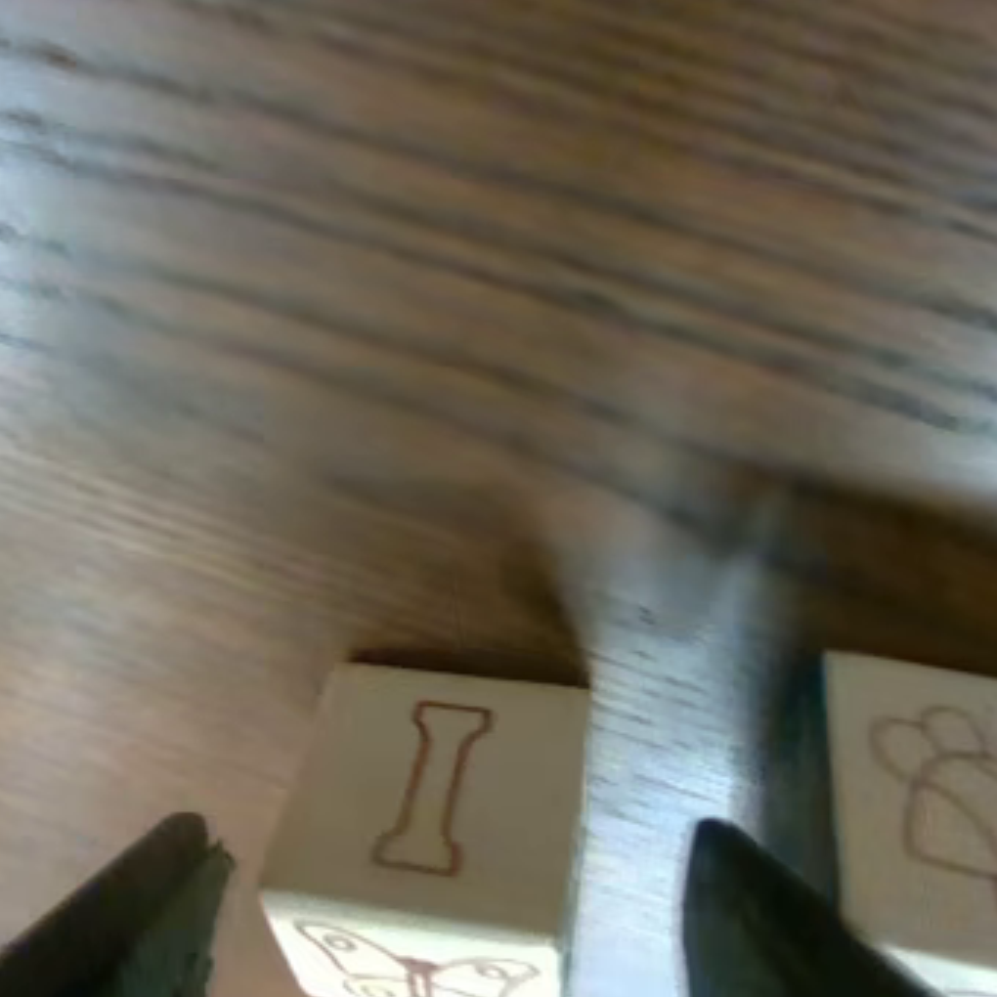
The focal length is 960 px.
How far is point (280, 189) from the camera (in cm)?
7.4
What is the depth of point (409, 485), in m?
0.093
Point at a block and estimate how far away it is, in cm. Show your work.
Pixel: (423, 851)
Edges: (278, 835), (573, 866)
Size in pixels = √((573 − 278)² + (866 − 835)²) = 297 px
Real size ≈ 3.0 cm
Distance from the camera = focal length × real size / size in pixels = 960 × 3.0 / 297 = 9.7 cm
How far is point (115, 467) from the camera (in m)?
0.100
